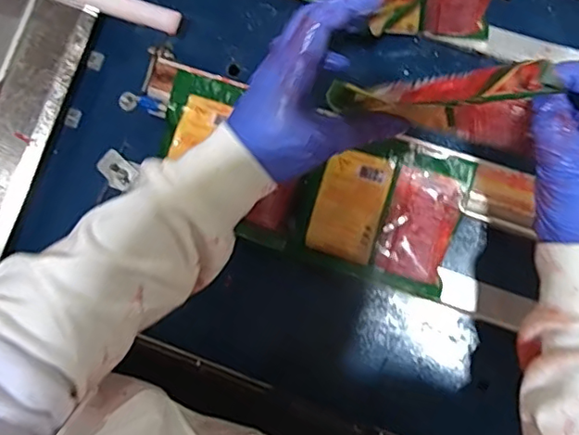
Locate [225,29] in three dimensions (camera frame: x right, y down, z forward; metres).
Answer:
(-0.063, -0.193, 0.564)

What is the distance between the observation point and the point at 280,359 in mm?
583

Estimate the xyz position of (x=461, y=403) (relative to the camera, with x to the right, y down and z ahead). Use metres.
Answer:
(0.161, 0.168, 0.528)

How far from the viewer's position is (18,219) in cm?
57.9

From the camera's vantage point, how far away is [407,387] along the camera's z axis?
54.5 centimetres

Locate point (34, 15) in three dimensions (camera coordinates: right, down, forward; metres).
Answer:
(-0.253, -0.206, 0.573)

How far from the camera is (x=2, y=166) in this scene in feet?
1.886

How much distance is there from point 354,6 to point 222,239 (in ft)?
0.563

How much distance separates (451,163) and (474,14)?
0.139 m

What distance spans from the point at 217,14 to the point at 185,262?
12.04 inches

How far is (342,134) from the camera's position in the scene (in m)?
0.365

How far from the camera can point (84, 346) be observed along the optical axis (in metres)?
0.363

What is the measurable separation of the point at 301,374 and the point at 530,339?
26.4cm

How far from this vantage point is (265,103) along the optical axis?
0.356 m

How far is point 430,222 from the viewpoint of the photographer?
0.505m

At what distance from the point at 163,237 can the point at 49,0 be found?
346 mm

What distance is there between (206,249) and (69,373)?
10.6cm

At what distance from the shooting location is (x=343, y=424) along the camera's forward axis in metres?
0.568
